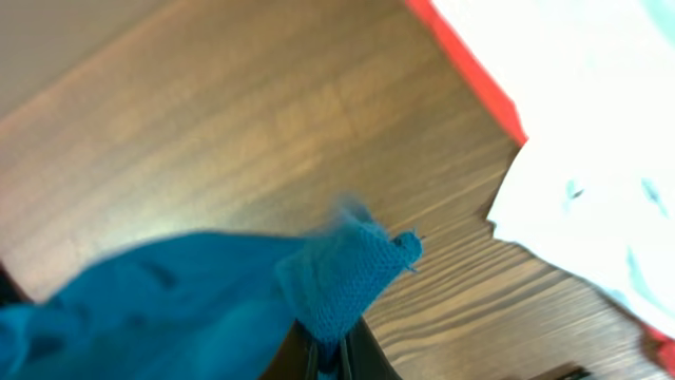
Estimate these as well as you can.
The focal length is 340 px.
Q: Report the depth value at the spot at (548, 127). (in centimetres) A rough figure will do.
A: 40 centimeters
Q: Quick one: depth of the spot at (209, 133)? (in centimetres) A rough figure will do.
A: 52 centimeters
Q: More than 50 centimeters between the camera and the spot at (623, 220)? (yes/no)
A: no
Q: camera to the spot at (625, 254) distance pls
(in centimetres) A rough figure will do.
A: 36 centimeters
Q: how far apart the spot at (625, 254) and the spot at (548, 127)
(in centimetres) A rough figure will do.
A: 16 centimeters
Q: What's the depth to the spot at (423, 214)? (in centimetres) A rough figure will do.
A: 43 centimeters
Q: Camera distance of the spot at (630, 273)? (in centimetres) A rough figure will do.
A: 36 centimeters
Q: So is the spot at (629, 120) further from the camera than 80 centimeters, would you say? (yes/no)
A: no
